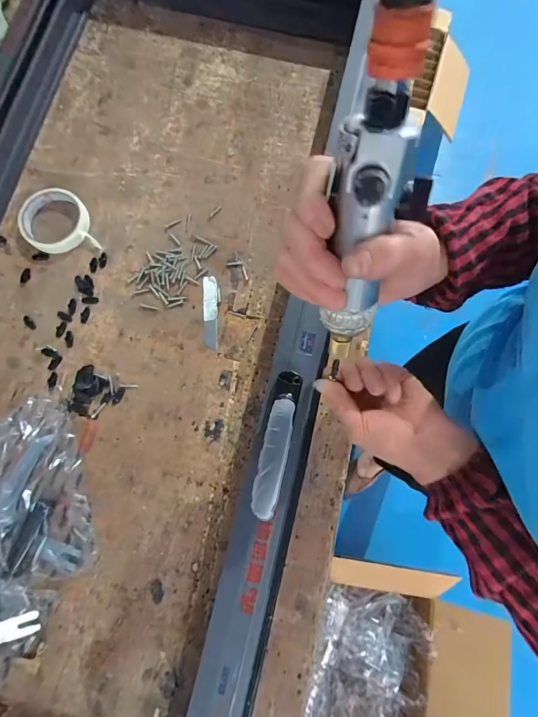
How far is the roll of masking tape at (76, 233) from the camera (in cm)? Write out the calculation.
Opposite edges: (17, 221), (90, 221)
True span ≈ 10.3 cm
Span in pixels = 90 - 17 = 73 px
Focal length ≈ 370 px
Distance = focal length × true span / span in pixels = 370 × 10.3 / 73 = 52.2 cm
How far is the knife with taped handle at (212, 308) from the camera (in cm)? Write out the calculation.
Opposite edges: (211, 275), (212, 349)
True span ≈ 10.2 cm
Span in pixels = √((212 - 211)² + (349 - 275)²) = 74 px
Distance = focal length × true span / span in pixels = 370 × 10.2 / 74 = 51.0 cm
